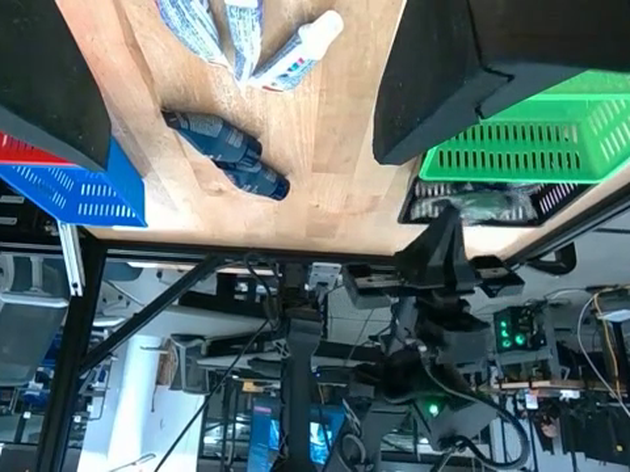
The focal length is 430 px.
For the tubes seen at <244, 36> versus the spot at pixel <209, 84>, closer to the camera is the tubes seen at <244, 36>.
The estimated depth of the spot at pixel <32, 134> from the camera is 0.077 metres.
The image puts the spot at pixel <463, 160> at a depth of 0.369 metres.
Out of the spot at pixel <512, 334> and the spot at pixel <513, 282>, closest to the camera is the spot at pixel <513, 282>.
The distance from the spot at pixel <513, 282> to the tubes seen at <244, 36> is 0.350 metres.
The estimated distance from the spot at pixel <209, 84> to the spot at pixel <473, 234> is 0.444 metres.
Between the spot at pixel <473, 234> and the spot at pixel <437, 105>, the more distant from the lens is the spot at pixel <473, 234>.
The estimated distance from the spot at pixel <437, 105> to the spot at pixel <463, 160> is 0.317 metres.
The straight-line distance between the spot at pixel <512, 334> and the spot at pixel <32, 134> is 4.020 metres.
